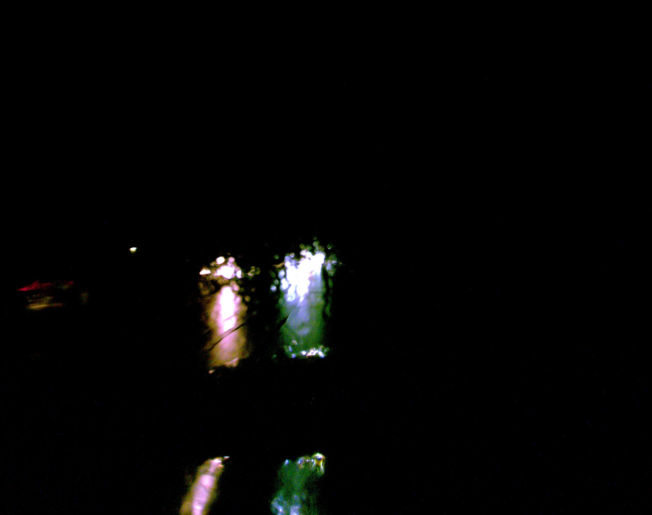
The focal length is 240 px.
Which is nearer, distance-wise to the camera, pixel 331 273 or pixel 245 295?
pixel 245 295

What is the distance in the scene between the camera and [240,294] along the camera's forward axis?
1071 centimetres

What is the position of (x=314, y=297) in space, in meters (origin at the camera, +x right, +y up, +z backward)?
(-0.67, -1.66, -9.99)

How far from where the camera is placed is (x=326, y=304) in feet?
27.2

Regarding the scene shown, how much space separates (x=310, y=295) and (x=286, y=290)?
2.14 meters

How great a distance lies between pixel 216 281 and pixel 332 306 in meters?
10.2

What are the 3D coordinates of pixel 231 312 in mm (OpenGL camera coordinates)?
(-2890, -1634, -7136)

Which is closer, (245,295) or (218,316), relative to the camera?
(218,316)

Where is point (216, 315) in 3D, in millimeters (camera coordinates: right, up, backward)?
(-3150, -1639, -6768)

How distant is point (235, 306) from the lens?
8.11 meters

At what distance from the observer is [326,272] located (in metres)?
28.0

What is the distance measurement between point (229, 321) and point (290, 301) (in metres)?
2.69

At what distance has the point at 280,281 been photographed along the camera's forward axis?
56.5ft

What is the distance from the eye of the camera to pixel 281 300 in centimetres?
910

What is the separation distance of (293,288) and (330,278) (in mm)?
6893

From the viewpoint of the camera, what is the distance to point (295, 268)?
2843 centimetres

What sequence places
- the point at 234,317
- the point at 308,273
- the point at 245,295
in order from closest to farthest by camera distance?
the point at 234,317
the point at 245,295
the point at 308,273

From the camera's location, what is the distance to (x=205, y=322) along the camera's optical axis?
5.94 meters

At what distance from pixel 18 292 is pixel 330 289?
9.82m

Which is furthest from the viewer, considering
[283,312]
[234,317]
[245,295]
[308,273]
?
[308,273]

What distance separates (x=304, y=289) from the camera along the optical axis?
12.7 m

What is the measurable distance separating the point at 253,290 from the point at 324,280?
6849 millimetres

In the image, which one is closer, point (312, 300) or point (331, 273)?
point (312, 300)
